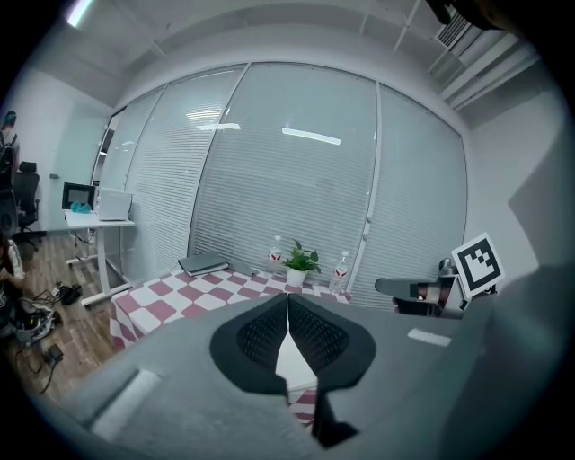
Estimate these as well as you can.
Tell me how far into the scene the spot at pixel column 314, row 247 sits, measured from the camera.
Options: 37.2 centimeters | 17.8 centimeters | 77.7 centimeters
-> 77.7 centimeters
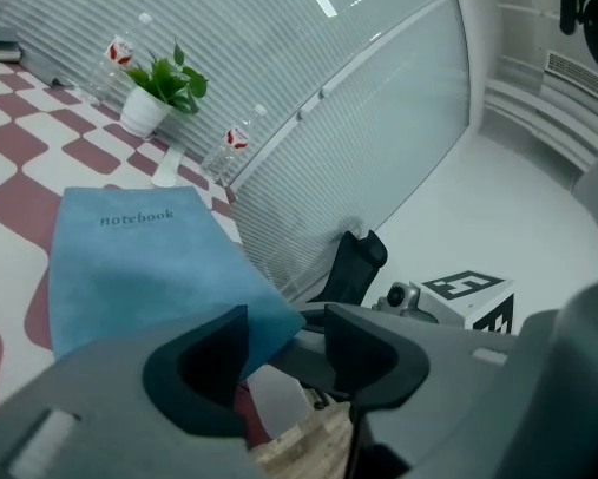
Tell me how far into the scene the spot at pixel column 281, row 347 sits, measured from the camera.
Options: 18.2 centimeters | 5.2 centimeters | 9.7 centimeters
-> 9.7 centimeters
